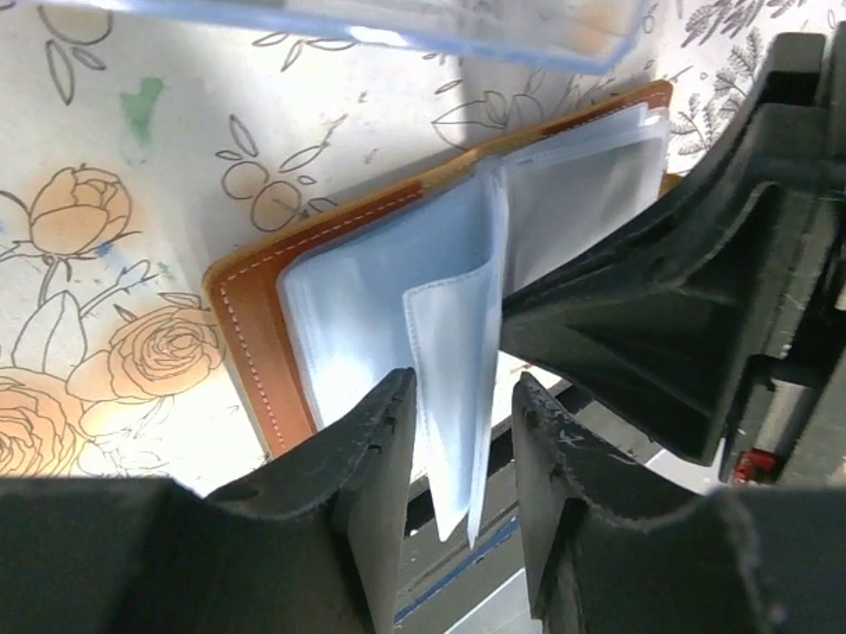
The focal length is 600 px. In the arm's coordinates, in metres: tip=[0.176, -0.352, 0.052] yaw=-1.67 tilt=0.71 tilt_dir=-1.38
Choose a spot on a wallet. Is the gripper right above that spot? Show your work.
Wallet: at (370, 289)
Going straight down, the gripper lands at: (426, 350)
Gap right in the image ≈ -0.006 m
Gap up in the image ≈ 0.014 m
Image right, in the arm's axes = (cos(yaw), sin(yaw)) = (cos(-1.67), sin(-1.67)) = (-0.099, -0.995)
Image up, in the arm's axes = (-sin(yaw), cos(yaw)) = (0.995, -0.099)
Move = gap right · image right + gap up · image up = -0.006 · (-0.099, -0.995) + 0.014 · (0.995, -0.099) = (0.015, 0.005) m
Goal = tip + move = (0.176, -0.352) + (0.015, 0.005) = (0.191, -0.347) m
Length of the move = √(0.015² + 0.005²) = 0.016 m
Lined up (within 0.02 m)? 0.016 < 0.02, so yes
